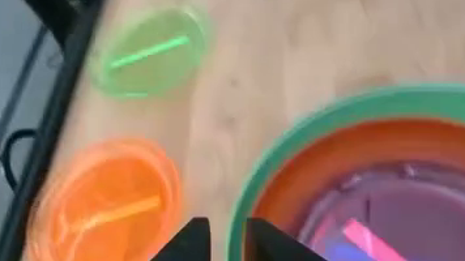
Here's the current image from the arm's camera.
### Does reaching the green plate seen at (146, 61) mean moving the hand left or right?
Left.

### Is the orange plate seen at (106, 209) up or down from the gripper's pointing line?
Down.

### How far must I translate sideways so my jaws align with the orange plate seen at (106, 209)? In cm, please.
Left by 9.4 centimetres.

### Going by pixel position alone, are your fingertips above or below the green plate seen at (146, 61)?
Below.

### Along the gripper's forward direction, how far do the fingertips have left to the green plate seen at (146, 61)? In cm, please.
42.7 centimetres.

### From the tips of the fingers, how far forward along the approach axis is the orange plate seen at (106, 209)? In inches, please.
10.7 inches.

